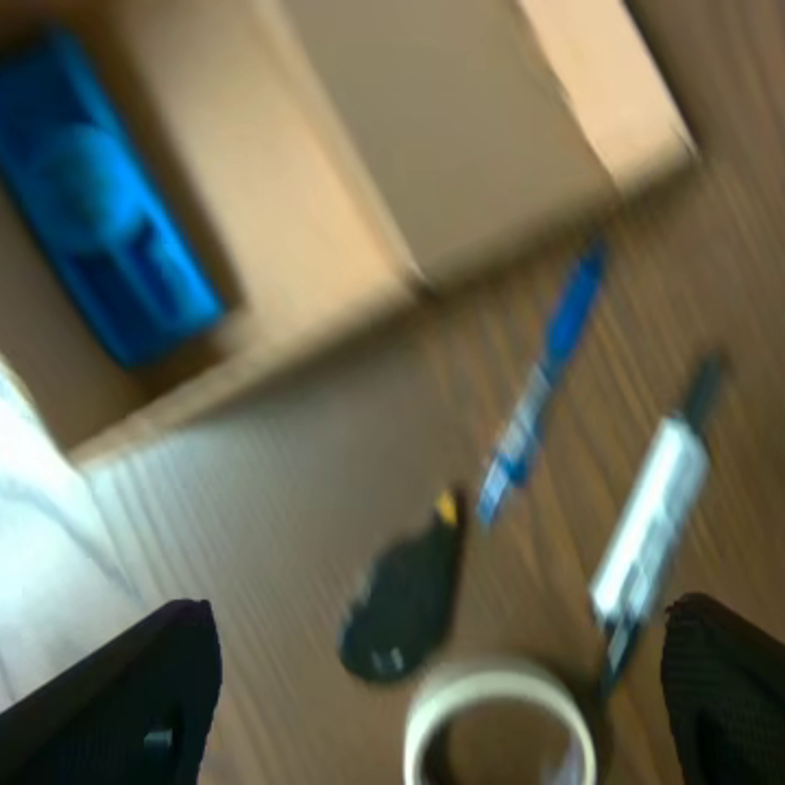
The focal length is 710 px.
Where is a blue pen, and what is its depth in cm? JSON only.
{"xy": [520, 439], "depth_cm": 34.4}
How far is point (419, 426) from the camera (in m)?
0.343
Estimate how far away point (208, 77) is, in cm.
32.7
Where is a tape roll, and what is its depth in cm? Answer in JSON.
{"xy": [467, 685], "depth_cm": 33.0}
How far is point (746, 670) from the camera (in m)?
0.071
